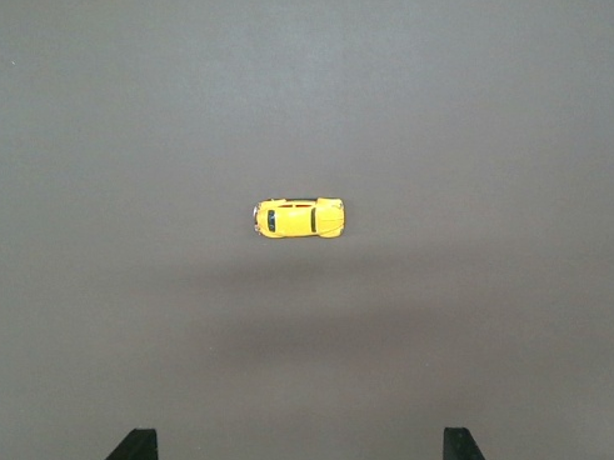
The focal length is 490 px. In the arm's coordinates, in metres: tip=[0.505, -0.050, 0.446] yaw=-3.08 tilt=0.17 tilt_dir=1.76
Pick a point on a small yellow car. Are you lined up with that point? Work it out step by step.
Small yellow car: at (296, 216)
Where the gripper would land: (315, 215)
Gap right in the image: about -0.022 m
Gap up in the image: about -0.002 m
Image right, in the arm's axes = (cos(yaw), sin(yaw)) = (cos(-3.08), sin(-3.08)) = (-0.998, -0.062)
Image up, in the arm's axes = (-sin(yaw), cos(yaw)) = (0.062, -0.998)
Move = gap right * image right + gap up * image up = -0.022 * (-0.998, -0.062) + (-0.002) * (0.062, -0.998) = (0.022, 0.003) m
Target = tip + move = (0.505, -0.050) + (0.022, 0.003) = (0.527, -0.047) m
Distance to move = sqrt(0.022^2 + 0.003^2) = 0.022 m
Lined up (within 0.02 m)? 0.022 >= 0.02, so no
